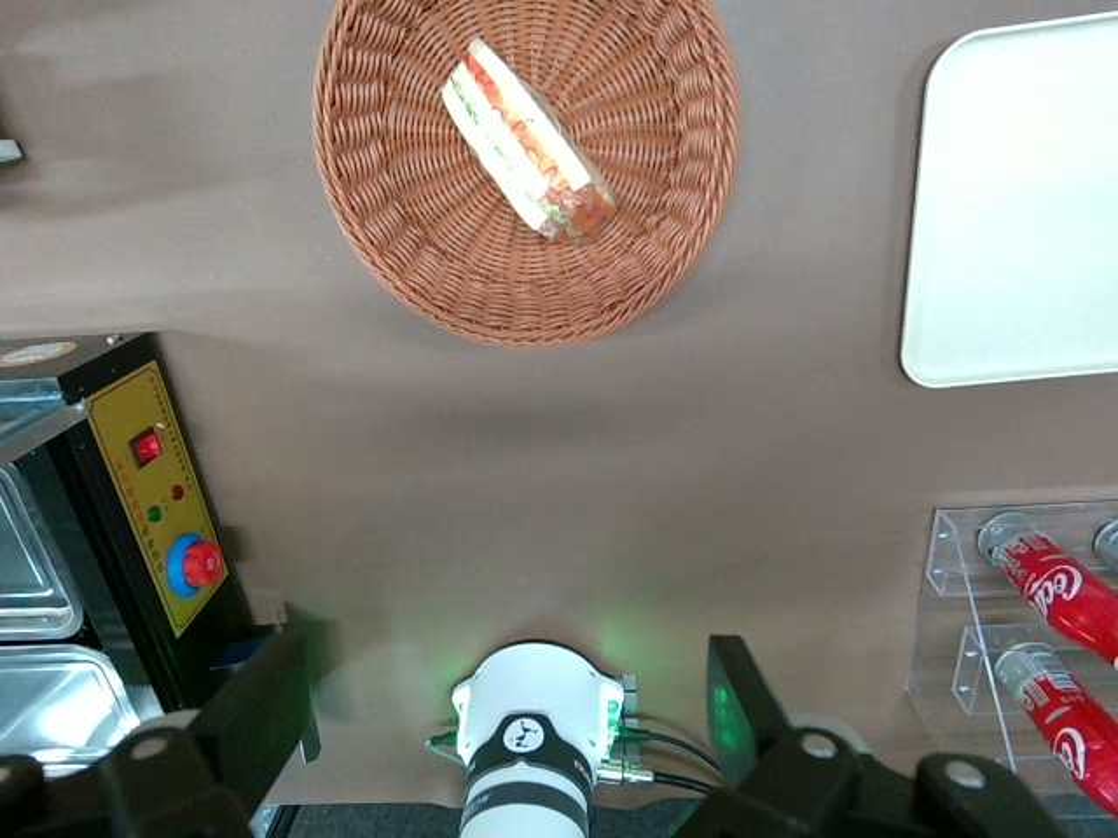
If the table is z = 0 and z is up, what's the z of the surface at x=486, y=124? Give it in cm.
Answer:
7.4 cm
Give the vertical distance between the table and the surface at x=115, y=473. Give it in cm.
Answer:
10.8 cm
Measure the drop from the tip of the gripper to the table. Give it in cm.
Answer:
43.2 cm
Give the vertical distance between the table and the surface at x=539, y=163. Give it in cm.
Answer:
11.3 cm
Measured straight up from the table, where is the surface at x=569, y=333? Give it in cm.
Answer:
5.5 cm
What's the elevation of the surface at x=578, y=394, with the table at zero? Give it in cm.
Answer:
0.0 cm
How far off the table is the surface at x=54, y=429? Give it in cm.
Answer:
14.6 cm
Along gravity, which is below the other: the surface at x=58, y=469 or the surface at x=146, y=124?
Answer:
The surface at x=146, y=124
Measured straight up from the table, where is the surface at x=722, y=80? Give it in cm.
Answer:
5.6 cm
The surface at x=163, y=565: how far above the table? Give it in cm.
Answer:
9.7 cm
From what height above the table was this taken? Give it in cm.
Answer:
55.7 cm
